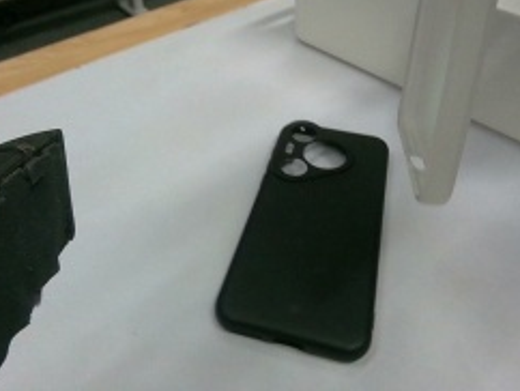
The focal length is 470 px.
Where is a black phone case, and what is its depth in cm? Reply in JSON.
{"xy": [306, 235], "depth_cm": 26.2}
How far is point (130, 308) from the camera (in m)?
0.237
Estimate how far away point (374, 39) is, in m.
0.383
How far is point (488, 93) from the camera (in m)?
0.332
